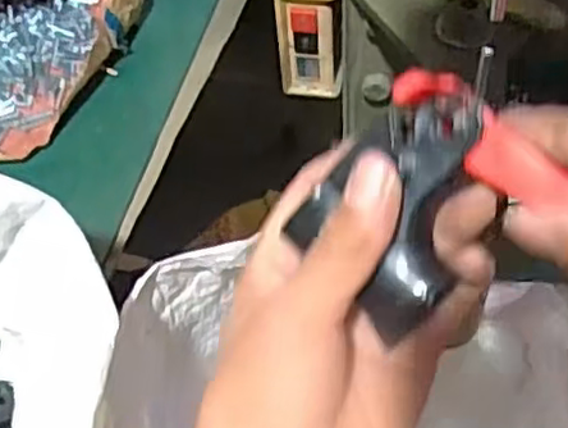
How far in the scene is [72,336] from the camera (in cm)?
40.9

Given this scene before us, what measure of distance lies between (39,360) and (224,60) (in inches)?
12.78

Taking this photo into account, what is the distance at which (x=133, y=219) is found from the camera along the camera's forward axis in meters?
0.58

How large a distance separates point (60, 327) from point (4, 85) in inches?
11.35

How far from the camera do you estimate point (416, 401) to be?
0.910 feet

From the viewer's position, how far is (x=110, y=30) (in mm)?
616

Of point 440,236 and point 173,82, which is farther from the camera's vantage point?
point 173,82

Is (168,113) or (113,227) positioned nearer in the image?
(113,227)

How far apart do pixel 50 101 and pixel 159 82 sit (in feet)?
0.27

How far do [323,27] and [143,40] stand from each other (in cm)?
14.6

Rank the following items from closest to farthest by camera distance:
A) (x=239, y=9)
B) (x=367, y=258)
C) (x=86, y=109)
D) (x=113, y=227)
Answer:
(x=367, y=258), (x=113, y=227), (x=86, y=109), (x=239, y=9)

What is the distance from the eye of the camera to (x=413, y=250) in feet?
0.88

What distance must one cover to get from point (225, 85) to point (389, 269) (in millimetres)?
409

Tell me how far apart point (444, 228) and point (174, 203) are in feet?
1.18

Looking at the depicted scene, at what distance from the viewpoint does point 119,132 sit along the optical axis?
2.015 feet

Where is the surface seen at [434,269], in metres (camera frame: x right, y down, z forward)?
(0.050, 0.019, 0.271)

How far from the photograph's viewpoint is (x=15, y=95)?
62.9 centimetres

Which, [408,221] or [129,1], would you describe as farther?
[129,1]

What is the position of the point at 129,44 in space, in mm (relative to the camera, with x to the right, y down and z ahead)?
(-122, -134, 659)

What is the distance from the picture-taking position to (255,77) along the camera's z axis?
2.194ft

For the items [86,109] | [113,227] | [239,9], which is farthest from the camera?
[239,9]

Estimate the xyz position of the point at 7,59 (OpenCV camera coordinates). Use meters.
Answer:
(-0.213, -0.119, 0.643)

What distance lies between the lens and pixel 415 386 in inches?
10.93
